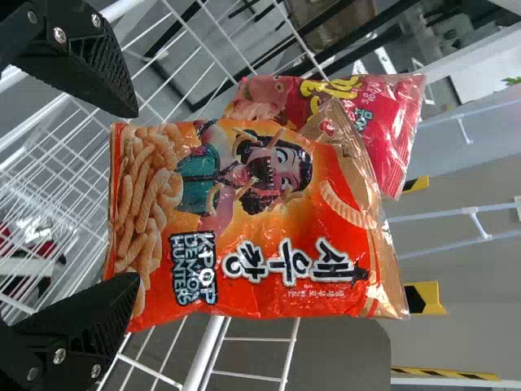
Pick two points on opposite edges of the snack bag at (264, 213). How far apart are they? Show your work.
Real size ≈ 20.4 cm
Opposite edges: (109, 221), (381, 208)
Size in pixels = sqrt((381 - 109)^2 + (221 - 208)^2) = 272 px
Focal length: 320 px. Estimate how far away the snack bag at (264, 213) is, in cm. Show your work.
Depth = focal length * real size / size in pixels = 320 * 20.4 / 272 = 24.0 cm
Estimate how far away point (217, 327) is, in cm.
30.0
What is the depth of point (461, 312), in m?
1.22
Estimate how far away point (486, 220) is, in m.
1.31
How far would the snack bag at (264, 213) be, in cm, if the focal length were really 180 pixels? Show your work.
Depth = focal length * real size / size in pixels = 180 * 20.4 / 272 = 13.5 cm
